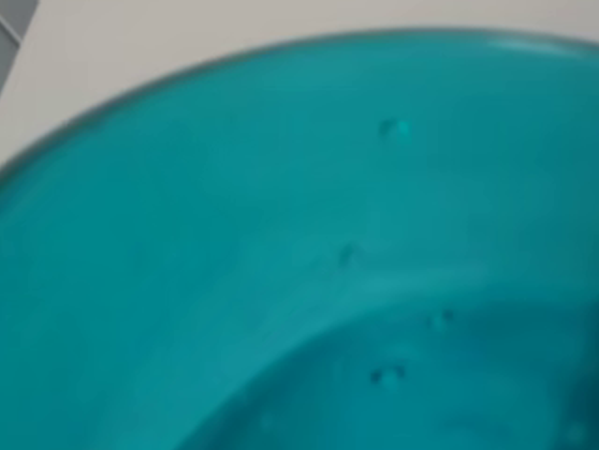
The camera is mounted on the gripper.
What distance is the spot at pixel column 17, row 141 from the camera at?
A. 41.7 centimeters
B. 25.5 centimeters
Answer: A.
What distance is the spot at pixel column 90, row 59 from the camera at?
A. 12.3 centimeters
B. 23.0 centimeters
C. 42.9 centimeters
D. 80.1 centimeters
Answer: C.
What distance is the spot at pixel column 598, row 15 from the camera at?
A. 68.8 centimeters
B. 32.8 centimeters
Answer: B.
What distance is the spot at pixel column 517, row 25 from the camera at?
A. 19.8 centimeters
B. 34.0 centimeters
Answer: B.
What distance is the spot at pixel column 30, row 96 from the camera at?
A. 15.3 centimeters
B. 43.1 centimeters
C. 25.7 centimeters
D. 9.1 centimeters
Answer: B.
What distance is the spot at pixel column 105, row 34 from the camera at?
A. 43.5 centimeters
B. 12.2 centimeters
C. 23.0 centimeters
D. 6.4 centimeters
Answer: A.
